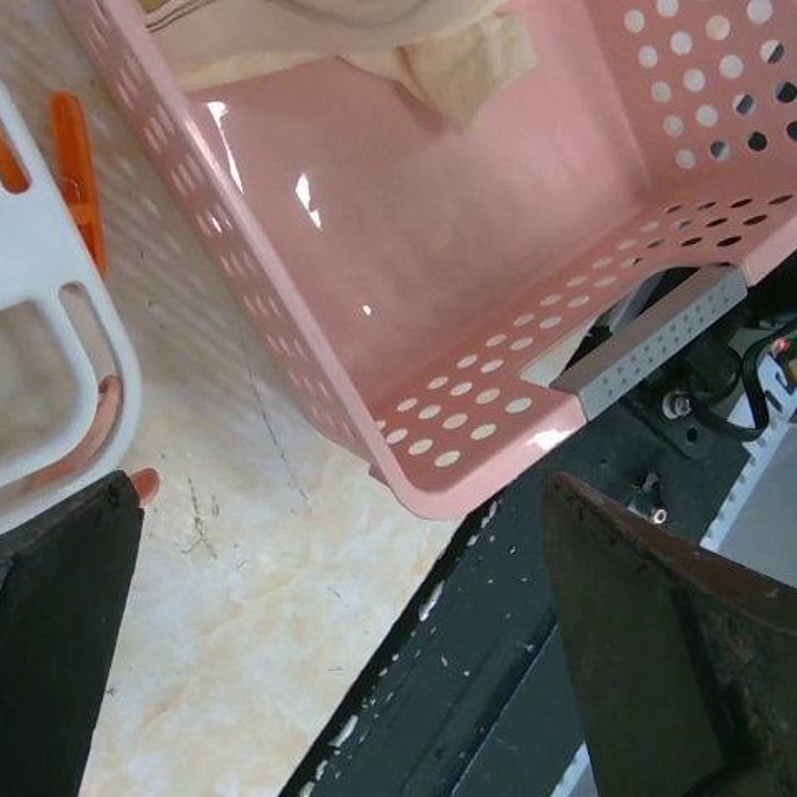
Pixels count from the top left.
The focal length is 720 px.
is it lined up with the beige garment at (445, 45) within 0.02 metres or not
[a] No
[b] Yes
[a]
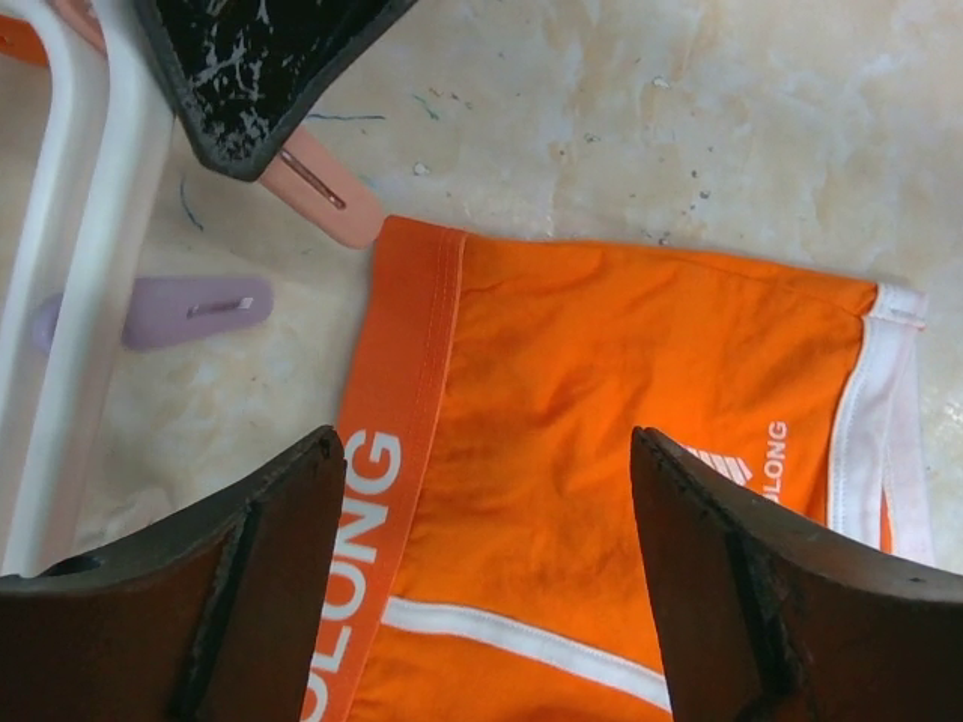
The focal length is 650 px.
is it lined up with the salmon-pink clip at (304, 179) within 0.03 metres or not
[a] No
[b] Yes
[a]
